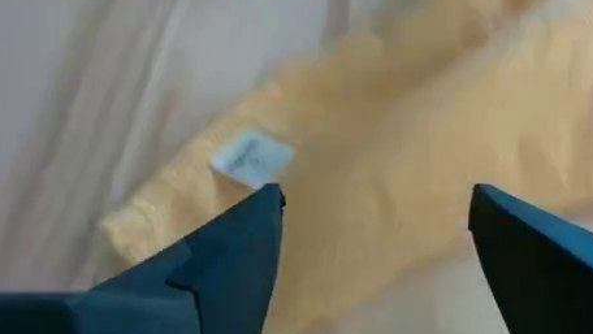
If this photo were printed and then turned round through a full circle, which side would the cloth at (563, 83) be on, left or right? Right.
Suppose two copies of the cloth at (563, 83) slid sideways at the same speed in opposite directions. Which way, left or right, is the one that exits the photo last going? Left.
